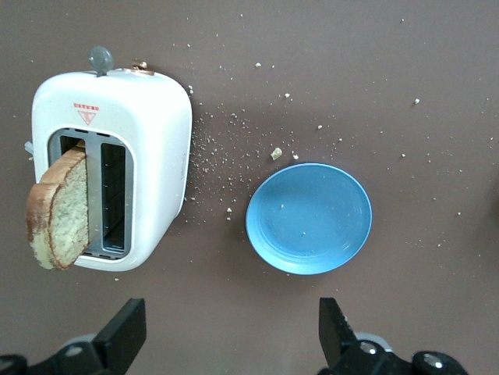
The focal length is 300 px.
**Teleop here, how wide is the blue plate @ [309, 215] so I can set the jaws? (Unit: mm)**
195 millimeters.

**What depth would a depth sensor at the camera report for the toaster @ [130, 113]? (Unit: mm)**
287 millimeters.

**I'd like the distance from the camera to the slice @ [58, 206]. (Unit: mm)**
270 millimeters.

